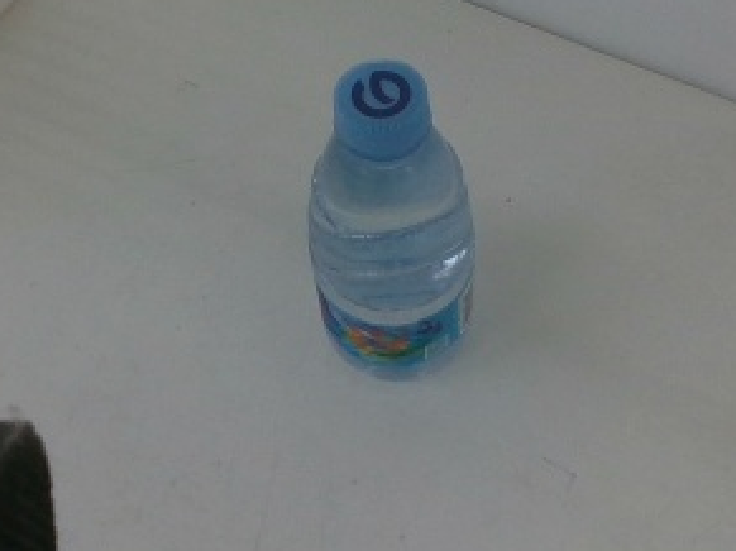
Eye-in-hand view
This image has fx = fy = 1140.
With the surface at (198, 529) set to zero depth, the surface at (49, 107) sits at 9.8 cm.
As far as I can tell, the surface at (218, 31) is 59.7 cm from the camera.
The camera sees the surface at (226, 542) at a depth of 47.5 cm.
The surface at (198, 529) and the surface at (49, 107) are 23.3 cm apart.
